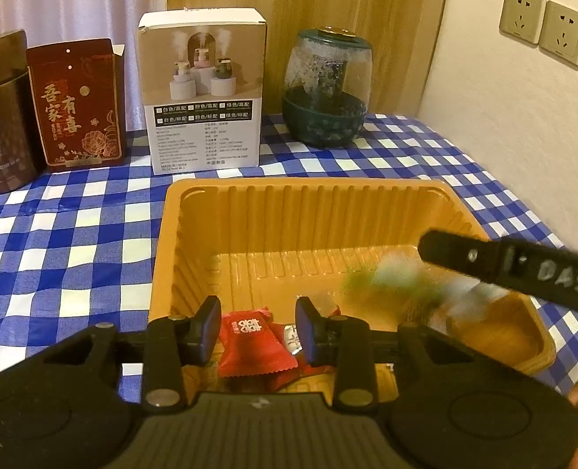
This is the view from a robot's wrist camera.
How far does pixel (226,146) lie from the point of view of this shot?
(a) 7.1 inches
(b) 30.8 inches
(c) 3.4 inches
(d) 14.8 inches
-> (d) 14.8 inches
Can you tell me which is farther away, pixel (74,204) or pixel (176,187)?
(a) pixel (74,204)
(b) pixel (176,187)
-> (a) pixel (74,204)
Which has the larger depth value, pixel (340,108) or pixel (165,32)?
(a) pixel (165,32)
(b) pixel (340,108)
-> (b) pixel (340,108)
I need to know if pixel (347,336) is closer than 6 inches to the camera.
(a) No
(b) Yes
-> (b) Yes
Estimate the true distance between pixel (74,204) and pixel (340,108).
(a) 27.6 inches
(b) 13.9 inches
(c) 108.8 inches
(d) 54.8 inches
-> (b) 13.9 inches
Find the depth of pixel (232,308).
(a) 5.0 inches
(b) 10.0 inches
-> (b) 10.0 inches
